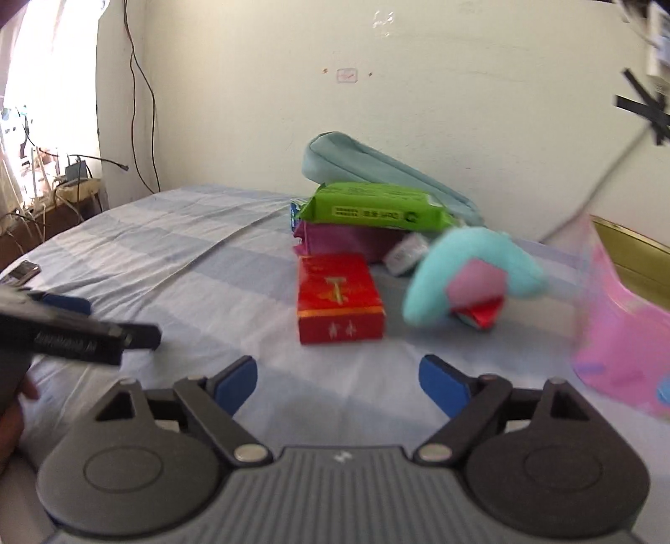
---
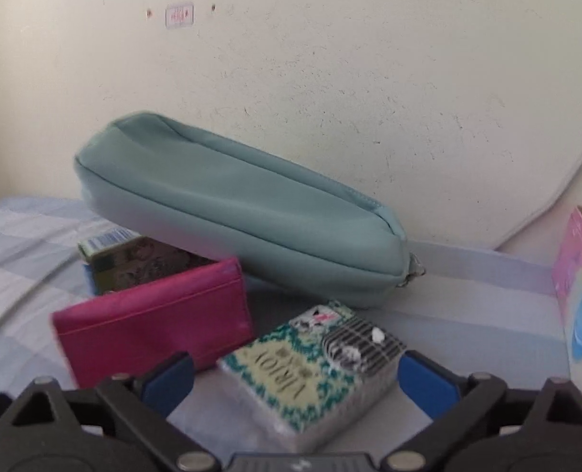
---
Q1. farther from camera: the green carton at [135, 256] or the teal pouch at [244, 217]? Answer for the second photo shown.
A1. green carton

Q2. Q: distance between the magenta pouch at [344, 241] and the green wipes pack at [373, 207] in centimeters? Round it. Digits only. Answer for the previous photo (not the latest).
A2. 4

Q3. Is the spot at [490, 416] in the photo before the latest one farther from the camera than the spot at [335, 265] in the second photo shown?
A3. no

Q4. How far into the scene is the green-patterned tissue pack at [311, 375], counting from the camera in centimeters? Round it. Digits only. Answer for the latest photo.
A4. 14

